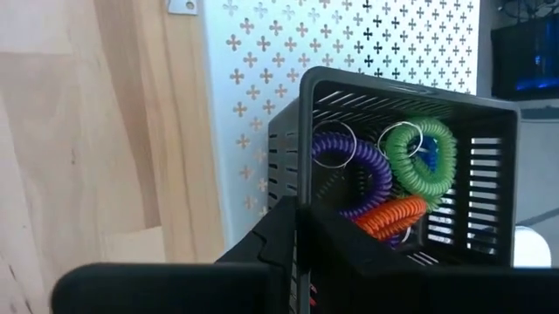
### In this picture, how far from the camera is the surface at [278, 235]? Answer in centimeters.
Looks like 7.2 cm.

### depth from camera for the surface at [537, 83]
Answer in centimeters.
Roughly 173.8 cm.

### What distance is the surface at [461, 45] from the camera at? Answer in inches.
Roughly 8.4 in from the viewpoint.

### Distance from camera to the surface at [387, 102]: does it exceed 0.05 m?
Yes

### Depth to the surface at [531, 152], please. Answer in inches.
Estimated at 85.0 in.

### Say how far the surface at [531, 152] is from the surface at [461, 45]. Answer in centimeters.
266.3 cm

